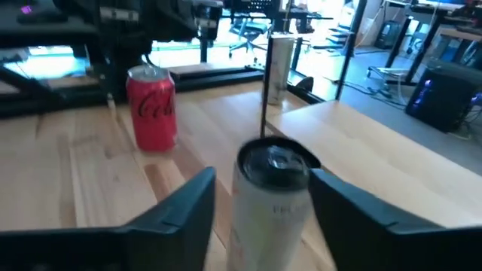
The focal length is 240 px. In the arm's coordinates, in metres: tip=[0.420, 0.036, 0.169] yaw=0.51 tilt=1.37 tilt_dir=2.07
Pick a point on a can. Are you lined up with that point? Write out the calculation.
Can: at (272, 199)
Going straight down, the gripper lands: below the image
Gap right in the image ≈ 0.006 m
Gap up in the image ≈ 0.013 m
Image right, in the arm's axes = (cos(yaw), sin(yaw)) = (cos(0.51), sin(0.51)) = (0.873, 0.488)
Image up, in the arm's axes = (-sin(yaw), cos(yaw)) = (-0.488, 0.873)
Move = gap right × image right + gap up × image up = 0.006 × (0.873, 0.488) + 0.013 × (-0.488, 0.873) = (-0.001, 0.014) m
New position = tip + move = (0.420, 0.036) + (-0.001, 0.014) = (0.419, 0.050) m
Length of the move = √((-0.001)² + 0.014²) = 0.014 m
Lined up (within 0.02 m)? 0.014 < 0.02, so yes
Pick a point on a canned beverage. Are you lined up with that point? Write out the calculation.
Canned beverage: at (151, 90)
Going straight down, the gripper lands: below the image
Gap right in the image ≈ -0.134 m
Gap up in the image ≈ 0.227 m
Image right, in the arm's axes = (cos(yaw), sin(yaw)) = (cos(0.51), sin(0.51)) = (0.873, 0.488)
Image up, in the arm's axes = (-sin(yaw), cos(yaw)) = (-0.488, 0.873)
Move = gap right × image right + gap up × image up = -0.134 × (0.873, 0.488) + 0.227 × (-0.488, 0.873) = (-0.228, 0.133) m
New position = tip + move = (0.420, 0.036) + (-0.228, 0.133) = (0.192, 0.169) m
Length of the move = √((-0.228)² + 0.133²) = 0.264 m
Lined up (within 0.02 m)? 0.264 ≥ 0.02, so no
